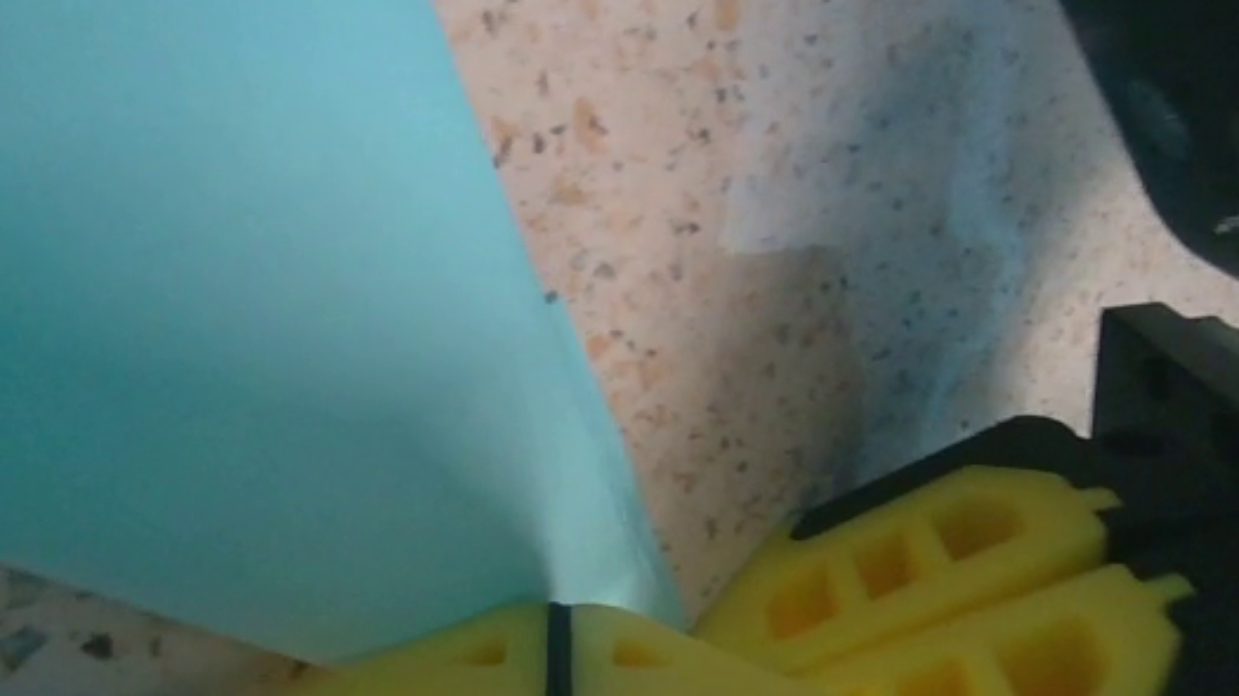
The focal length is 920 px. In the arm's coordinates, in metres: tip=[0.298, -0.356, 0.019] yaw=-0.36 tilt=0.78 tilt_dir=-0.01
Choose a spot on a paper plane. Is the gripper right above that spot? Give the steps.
Paper plane: pixel (147, 220)
Going straight down, the gripper lands at: (512, 619)
Error right in the image ≈ -0.036 m
Error up in the image ≈ 0.046 m
Image right, in the arm's axes = (cos(yaw), sin(yaw)) = (cos(-0.36), sin(-0.36)) = (0.936, -0.352)
Image up, in the arm's axes = (-sin(yaw), cos(yaw)) = (0.352, 0.936)
Move = error right × image right + error up × image up = -0.036 × (0.936, -0.352) + 0.046 × (0.352, 0.936) = (-0.018, 0.056) m
Goal = tip + move = (0.298, -0.356) + (-0.018, 0.056) = (0.280, -0.300) m
Length of the move = √((-0.018)² + 0.056²) = 0.059 m
Lined up (within 0.02 m)? 0.059 ≥ 0.02, so no
